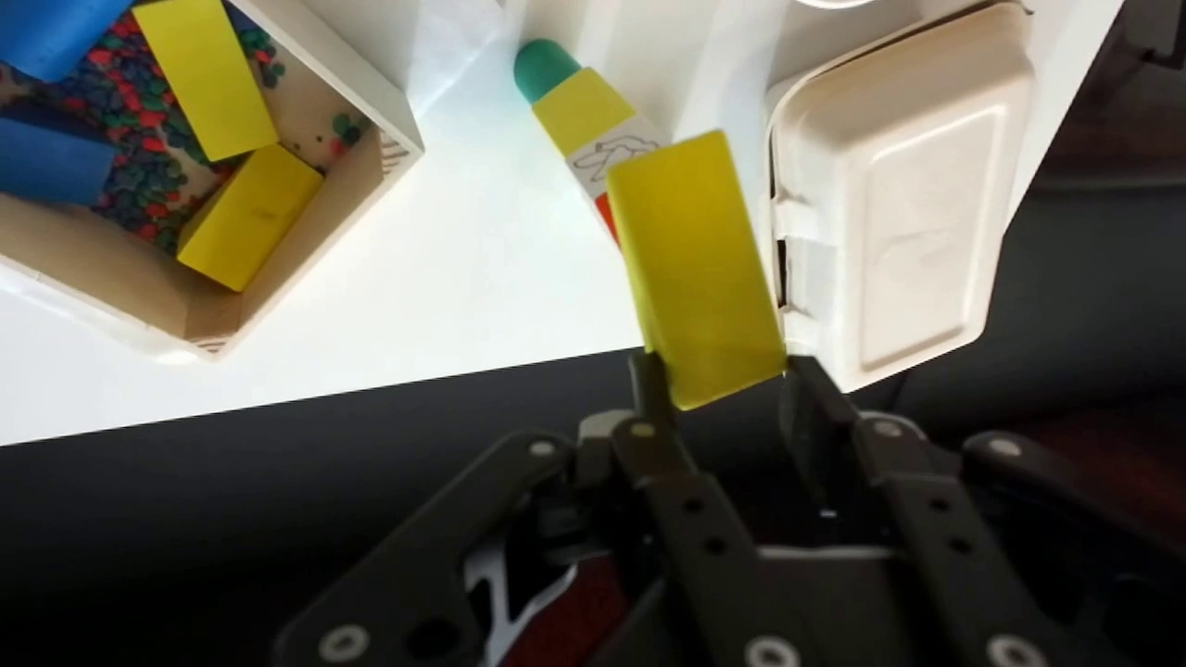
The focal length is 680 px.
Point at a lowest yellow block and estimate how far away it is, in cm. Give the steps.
Location: (233, 234)
Opposite edges: (203, 274), (291, 155)
Apparent size = sqrt((291 - 203)^2 + (274 - 155)^2) = 148 px
True size ≈ 6.7 cm
Depth = focal length * true size / apparent size = 680 * 6.7 / 148 = 30.8 cm
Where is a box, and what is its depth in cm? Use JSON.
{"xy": [80, 267], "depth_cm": 27.3}
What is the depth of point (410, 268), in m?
0.376
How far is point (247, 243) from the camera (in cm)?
31.7
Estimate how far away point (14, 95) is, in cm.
26.7
